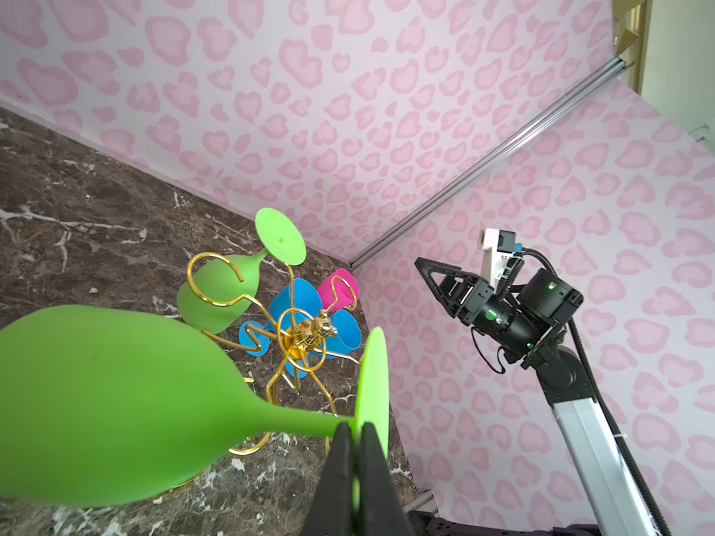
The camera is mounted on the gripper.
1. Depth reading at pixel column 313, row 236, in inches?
Pixel column 313, row 236 sits 40.2 in from the camera.
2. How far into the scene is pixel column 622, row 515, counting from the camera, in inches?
The camera's distance to pixel column 622, row 515 comes out to 14.6 in.
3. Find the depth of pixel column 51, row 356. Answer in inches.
By my estimate, pixel column 51, row 356 is 4.7 in from the camera.
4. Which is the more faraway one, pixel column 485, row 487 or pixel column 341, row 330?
Of the two, pixel column 485, row 487 and pixel column 341, row 330, the farther is pixel column 485, row 487.
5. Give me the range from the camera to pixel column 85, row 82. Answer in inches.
From the viewpoint of this photo, pixel column 85, row 82 is 20.4 in away.
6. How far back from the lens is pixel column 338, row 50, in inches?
Pixel column 338, row 50 lies at roughly 23.9 in from the camera.
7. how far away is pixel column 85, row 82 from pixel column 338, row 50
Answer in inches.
The actual distance between pixel column 338, row 50 and pixel column 85, row 82 is close to 18.1 in.
